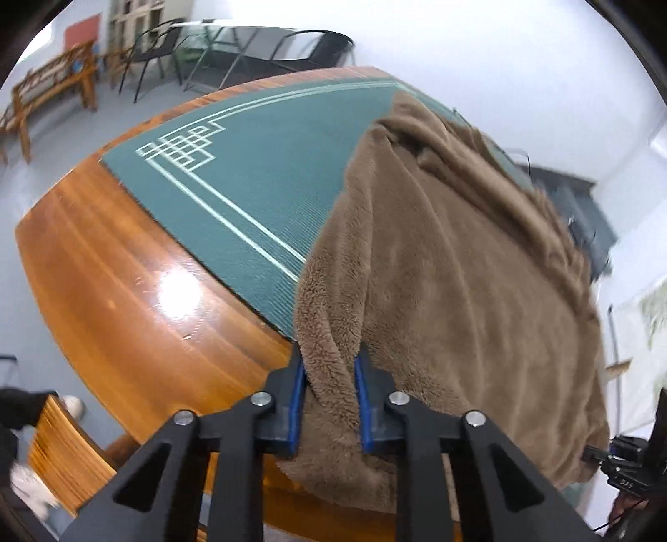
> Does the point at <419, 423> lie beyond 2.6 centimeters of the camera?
yes
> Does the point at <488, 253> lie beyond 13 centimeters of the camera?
yes
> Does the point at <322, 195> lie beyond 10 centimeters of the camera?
yes
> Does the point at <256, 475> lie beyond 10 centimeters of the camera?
no
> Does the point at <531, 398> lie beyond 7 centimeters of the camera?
yes
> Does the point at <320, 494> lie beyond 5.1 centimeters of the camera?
yes
